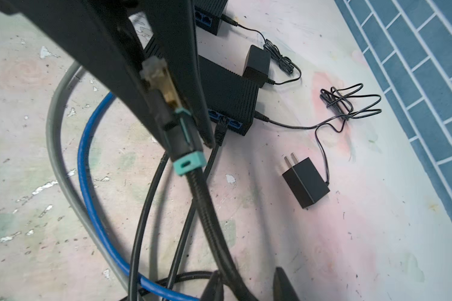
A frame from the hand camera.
- Which way, left or right, would I slide the gripper in a photo edit to move it away from the power adaptor?
= left
- Between the power adaptor and the image centre, which has the smaller pixel x-coordinate, the centre or the object?
= the centre
- If you set aside whichever of the plug and the power adaptor is farther from the camera, is the plug what remains?
= yes
- Which wording, closer to or farther from, turns 'the plug is ___ the lens than the power adaptor' into a correct statement?
= closer to
